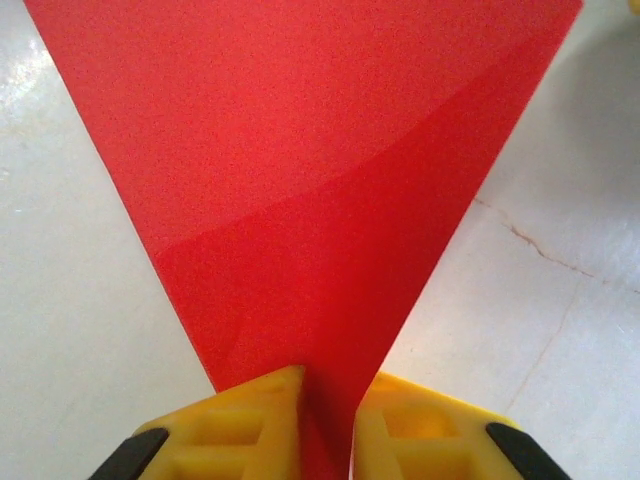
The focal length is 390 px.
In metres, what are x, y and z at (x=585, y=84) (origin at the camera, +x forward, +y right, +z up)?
(0.111, 0.076, 0.044)

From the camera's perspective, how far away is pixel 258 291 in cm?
9.0

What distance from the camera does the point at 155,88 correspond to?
8.4cm

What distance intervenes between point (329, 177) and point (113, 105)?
0.049 meters

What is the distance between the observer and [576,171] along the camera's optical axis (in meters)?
0.112

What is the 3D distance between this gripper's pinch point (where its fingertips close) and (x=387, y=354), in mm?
19

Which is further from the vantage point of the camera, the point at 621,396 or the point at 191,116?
the point at 621,396

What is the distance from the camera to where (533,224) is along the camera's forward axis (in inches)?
4.32

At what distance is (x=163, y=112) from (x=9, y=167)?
0.034 meters

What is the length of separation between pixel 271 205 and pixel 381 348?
0.143 feet

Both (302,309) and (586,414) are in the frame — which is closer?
(302,309)

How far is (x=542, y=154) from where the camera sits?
0.358 ft

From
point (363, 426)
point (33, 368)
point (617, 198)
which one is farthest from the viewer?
point (617, 198)

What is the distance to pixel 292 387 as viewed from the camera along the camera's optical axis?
79mm

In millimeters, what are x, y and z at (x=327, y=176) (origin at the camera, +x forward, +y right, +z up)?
(92, 2, 15)

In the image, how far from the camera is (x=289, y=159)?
0.296ft

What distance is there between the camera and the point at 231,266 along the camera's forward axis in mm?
89

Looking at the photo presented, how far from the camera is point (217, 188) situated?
0.087 meters

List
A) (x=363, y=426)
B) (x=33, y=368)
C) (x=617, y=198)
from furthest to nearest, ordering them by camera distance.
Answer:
(x=617, y=198), (x=33, y=368), (x=363, y=426)

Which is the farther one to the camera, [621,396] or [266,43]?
[621,396]

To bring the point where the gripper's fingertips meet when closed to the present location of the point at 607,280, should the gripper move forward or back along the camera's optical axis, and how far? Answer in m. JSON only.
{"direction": "forward", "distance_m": 0.023}

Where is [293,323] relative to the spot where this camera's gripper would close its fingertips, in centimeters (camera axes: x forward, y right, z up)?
(-0.2, -0.8, 1.5)

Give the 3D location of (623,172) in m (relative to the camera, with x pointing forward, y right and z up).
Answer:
(0.116, 0.090, 0.020)

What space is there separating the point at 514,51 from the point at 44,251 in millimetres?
123

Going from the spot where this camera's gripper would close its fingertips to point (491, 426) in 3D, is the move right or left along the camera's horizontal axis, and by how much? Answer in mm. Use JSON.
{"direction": "right", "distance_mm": 26}

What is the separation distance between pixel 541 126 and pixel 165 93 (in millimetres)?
98

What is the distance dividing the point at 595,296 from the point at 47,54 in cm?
15.4
